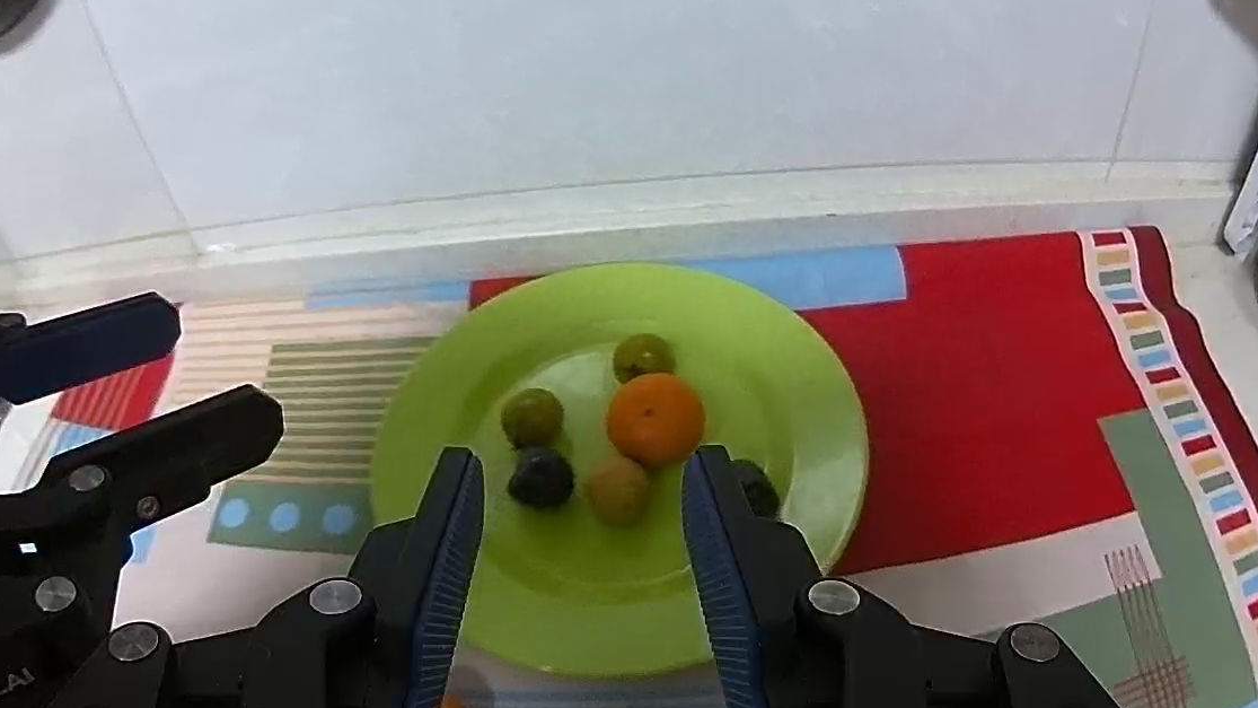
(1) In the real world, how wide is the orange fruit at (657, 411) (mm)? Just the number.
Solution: 41
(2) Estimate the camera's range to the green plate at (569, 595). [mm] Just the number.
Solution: 256
